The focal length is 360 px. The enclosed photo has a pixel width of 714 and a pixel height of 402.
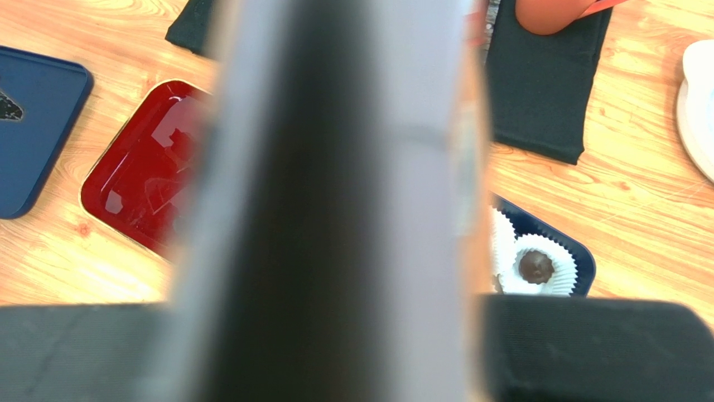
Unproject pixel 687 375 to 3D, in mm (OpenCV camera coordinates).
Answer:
(28, 14, 29)

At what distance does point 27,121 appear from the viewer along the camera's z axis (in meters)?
0.398

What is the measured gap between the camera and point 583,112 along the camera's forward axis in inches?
14.42

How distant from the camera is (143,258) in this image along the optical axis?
0.357 meters

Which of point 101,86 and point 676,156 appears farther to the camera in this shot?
point 101,86

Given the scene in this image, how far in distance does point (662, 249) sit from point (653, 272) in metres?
0.025

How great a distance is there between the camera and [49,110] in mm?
402

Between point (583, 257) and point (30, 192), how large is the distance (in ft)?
1.768

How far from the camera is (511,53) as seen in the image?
0.393 meters

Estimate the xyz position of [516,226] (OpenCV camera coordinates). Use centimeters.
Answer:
(15.1, 2.5, 32.9)

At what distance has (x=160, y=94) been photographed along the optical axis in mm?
402

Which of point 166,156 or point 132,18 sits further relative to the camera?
point 132,18

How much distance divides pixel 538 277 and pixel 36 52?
601 mm

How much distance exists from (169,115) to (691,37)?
58.7cm

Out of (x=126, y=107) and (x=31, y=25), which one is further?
(x=31, y=25)

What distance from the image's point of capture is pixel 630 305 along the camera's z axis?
33mm

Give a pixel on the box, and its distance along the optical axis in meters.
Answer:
[584, 254], 0.305 meters

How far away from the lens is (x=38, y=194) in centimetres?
37.8
